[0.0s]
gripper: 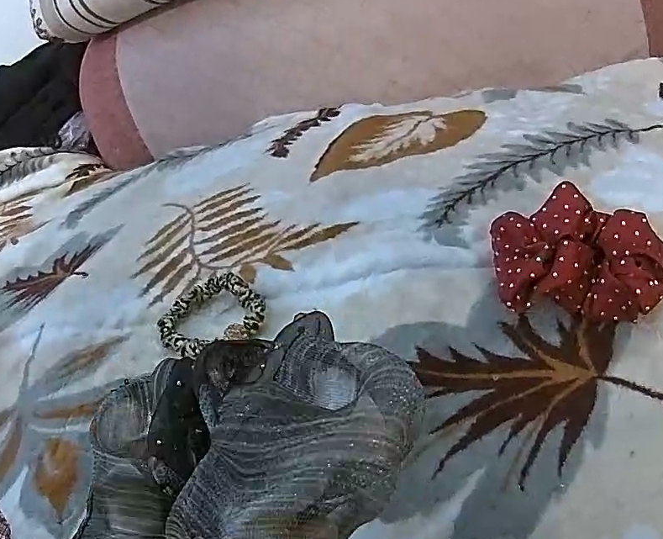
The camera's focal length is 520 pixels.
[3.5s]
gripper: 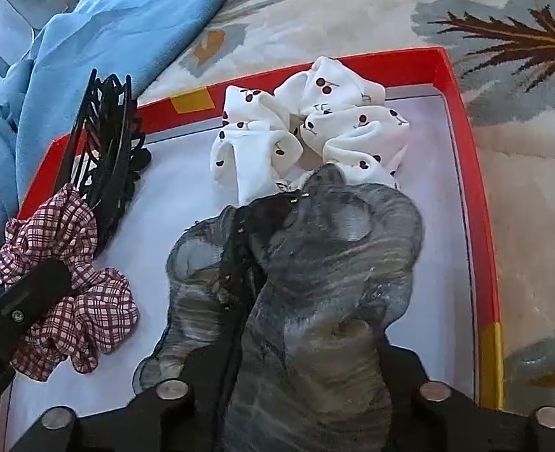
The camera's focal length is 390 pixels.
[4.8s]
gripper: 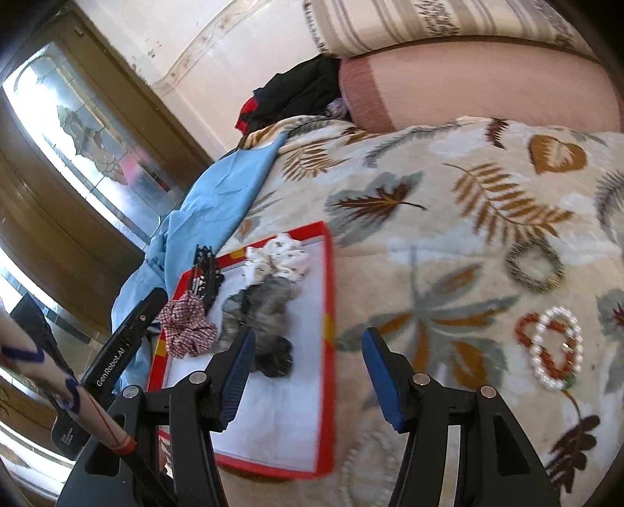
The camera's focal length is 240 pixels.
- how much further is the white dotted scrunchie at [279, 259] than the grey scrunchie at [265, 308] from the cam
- 8.4 centimetres
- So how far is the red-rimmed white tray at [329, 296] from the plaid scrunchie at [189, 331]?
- 18.3 centimetres
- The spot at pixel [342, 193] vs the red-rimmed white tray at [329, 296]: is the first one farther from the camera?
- yes
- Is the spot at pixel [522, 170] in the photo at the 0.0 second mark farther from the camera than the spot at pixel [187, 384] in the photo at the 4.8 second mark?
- yes
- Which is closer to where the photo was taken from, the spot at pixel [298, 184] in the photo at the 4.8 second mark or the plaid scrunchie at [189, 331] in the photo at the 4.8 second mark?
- the plaid scrunchie at [189, 331] in the photo at the 4.8 second mark
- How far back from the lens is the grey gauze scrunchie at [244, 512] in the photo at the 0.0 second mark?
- 7.2 centimetres
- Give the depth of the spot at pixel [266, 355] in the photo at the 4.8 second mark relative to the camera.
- 17.8 centimetres
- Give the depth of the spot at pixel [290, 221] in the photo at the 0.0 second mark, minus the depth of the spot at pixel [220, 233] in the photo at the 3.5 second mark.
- 23.1 centimetres
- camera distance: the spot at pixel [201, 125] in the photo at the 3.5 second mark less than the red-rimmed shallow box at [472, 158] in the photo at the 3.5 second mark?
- no
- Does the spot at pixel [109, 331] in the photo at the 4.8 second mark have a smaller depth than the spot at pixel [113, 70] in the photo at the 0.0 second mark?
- no
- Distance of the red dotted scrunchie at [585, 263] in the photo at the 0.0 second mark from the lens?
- 20.9 centimetres
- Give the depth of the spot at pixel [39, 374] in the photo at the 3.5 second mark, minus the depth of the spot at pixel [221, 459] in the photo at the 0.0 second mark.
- 7.4 centimetres
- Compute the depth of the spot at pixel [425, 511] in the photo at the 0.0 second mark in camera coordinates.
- 16.2 centimetres
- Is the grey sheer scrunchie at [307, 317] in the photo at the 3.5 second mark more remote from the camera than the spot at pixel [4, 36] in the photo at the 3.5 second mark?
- no
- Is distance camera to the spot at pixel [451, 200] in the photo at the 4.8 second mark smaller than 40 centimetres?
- yes
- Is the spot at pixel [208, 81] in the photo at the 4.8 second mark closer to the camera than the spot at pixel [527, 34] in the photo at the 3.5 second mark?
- no
